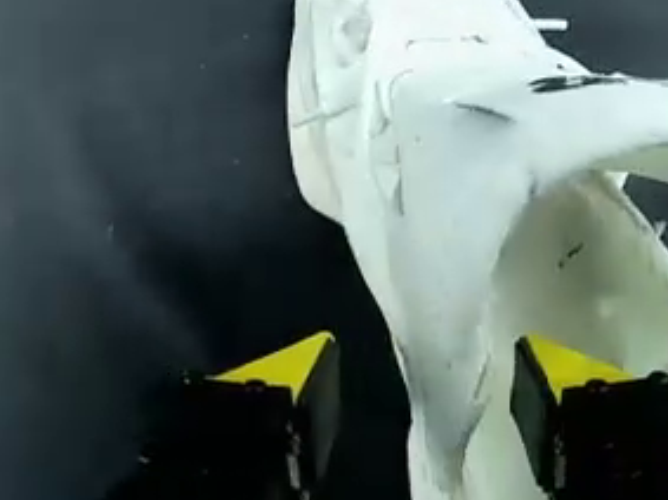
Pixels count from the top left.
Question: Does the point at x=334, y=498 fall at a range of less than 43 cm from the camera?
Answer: yes

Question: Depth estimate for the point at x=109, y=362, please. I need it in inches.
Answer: 7.9 in

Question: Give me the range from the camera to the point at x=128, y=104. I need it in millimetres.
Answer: 210 mm

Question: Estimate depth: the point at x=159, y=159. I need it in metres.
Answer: 0.207 m

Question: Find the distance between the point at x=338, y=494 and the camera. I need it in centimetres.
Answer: 19.1 cm

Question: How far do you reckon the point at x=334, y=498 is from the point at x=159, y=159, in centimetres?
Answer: 15.9 cm

